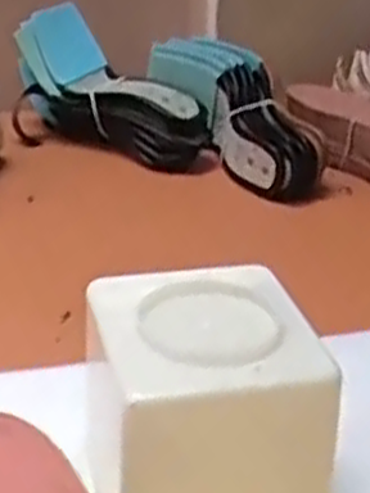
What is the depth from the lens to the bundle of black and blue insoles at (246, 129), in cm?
92.2
